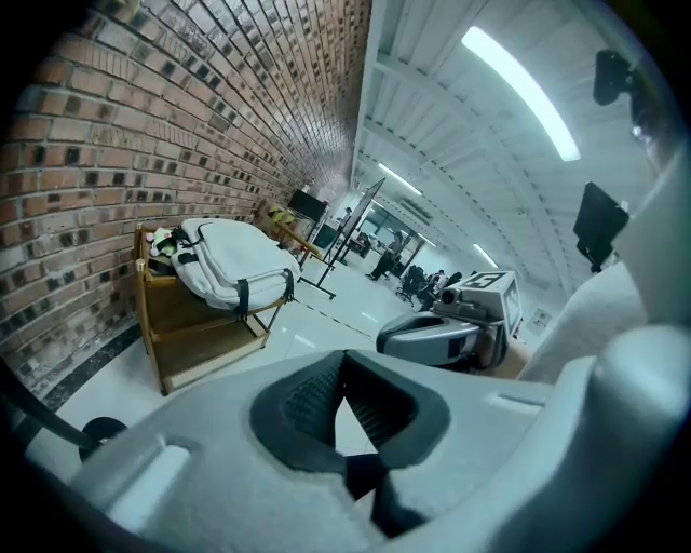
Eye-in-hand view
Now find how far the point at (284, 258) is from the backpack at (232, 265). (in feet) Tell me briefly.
Just about 0.6ft.
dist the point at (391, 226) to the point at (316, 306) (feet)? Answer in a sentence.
I get 11.2ft.
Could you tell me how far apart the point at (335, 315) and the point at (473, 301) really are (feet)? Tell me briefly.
About 6.2ft apart.
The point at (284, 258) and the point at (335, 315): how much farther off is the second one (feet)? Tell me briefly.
About 4.7ft further away.
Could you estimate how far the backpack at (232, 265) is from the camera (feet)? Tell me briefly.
Around 1.2ft.
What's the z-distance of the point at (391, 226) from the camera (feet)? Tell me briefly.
Roughly 14.4ft.
